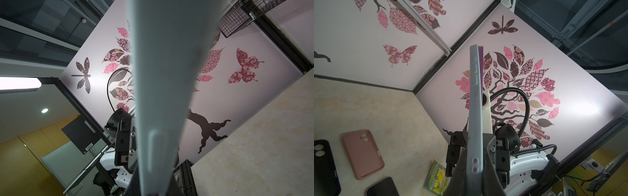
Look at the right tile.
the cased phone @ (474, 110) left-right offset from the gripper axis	right 0.1 inches
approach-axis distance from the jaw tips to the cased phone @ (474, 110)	0.4 inches
